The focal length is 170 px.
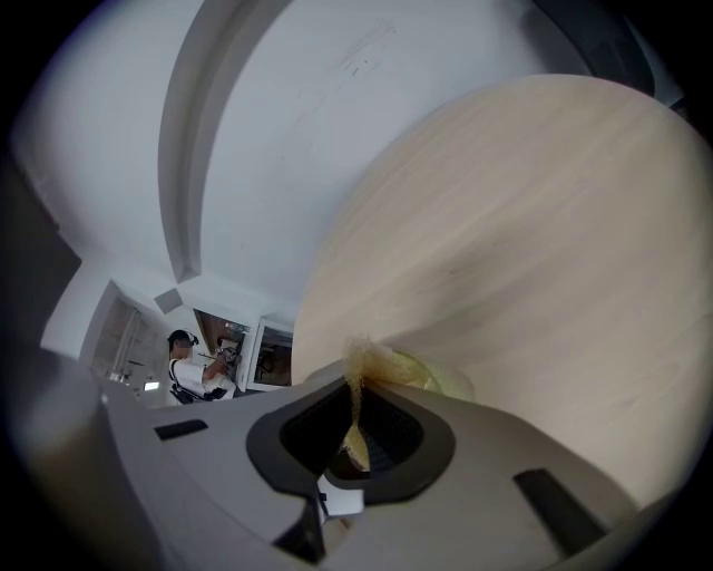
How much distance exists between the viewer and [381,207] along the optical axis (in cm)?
37.0

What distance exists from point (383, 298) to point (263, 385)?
109.9 centimetres

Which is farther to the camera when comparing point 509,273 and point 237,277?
point 237,277

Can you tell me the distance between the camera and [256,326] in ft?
3.602

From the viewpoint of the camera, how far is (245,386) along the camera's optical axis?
2.742ft

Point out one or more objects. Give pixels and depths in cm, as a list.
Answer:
- scrubber (357,390): 9.8 cm

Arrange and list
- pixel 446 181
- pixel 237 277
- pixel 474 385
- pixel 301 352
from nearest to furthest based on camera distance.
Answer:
pixel 474 385, pixel 446 181, pixel 301 352, pixel 237 277

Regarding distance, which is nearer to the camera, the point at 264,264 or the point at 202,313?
the point at 264,264

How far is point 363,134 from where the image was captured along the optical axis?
42.9 centimetres

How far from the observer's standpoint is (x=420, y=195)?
27.6cm

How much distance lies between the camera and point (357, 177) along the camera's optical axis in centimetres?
54.9

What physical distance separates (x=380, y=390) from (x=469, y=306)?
12.5 centimetres

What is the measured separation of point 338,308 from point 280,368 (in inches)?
83.77

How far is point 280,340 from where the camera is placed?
145.9cm

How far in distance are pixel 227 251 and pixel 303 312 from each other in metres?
0.713

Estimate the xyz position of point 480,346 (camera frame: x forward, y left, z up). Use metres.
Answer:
(0.128, -0.110, -0.054)

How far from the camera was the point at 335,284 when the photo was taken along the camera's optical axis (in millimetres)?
399

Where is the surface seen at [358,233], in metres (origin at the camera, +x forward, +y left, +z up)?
(0.415, 0.000, 0.134)
